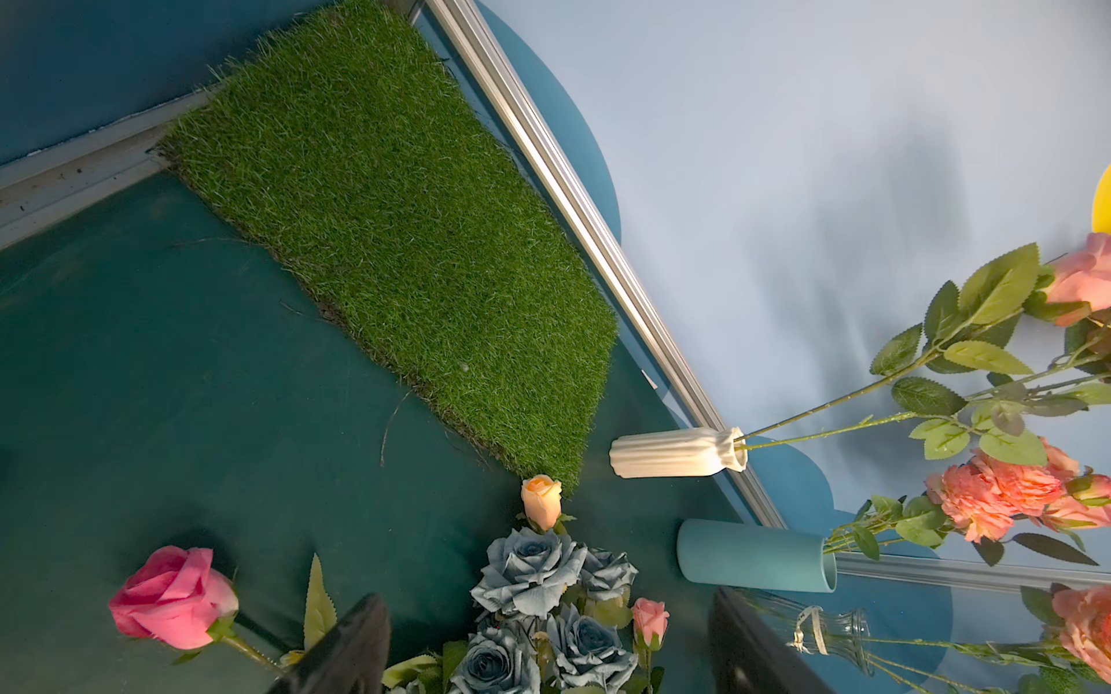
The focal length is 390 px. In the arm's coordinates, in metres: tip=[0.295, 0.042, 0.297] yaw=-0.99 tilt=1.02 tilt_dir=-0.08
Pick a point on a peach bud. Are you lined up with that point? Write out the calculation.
Peach bud: at (541, 502)
Going straight down, the gripper lands at: (281, 525)
Error right in the image ≈ 0.225 m
Error up in the image ≈ 0.010 m
Image right, in the arm's axes = (cos(yaw), sin(yaw)) = (cos(-0.99), sin(-0.99)) = (0.549, -0.836)
Image up, in the arm's axes = (-sin(yaw), cos(yaw)) = (0.836, 0.549)
Move = error right × image right + error up × image up = 0.225 × (0.549, -0.836) + 0.010 × (0.836, 0.549) = (0.132, -0.183) m
Target = tip + move = (0.295, 0.042) + (0.132, -0.183) = (0.427, -0.141) m
Distance to move = √(0.132² + (-0.183)²) = 0.226 m
Lined up (within 0.02 m)? 0.226 ≥ 0.02, so no
